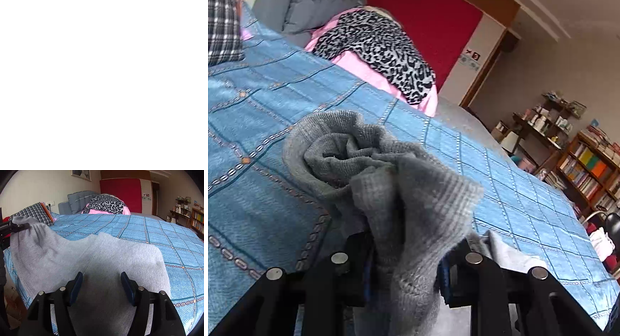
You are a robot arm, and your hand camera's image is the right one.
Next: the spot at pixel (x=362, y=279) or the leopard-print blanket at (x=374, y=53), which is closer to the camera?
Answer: That would be the spot at pixel (x=362, y=279).
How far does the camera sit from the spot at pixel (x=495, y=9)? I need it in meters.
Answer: 3.029 m, roughly.
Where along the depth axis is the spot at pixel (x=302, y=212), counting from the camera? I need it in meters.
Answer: Maybe 0.235 m.
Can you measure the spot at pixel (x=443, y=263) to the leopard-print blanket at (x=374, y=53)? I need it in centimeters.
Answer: ~112.5 cm
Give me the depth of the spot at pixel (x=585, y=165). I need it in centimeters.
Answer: Depth: 211.1 cm.
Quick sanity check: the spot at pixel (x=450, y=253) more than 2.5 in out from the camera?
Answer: yes
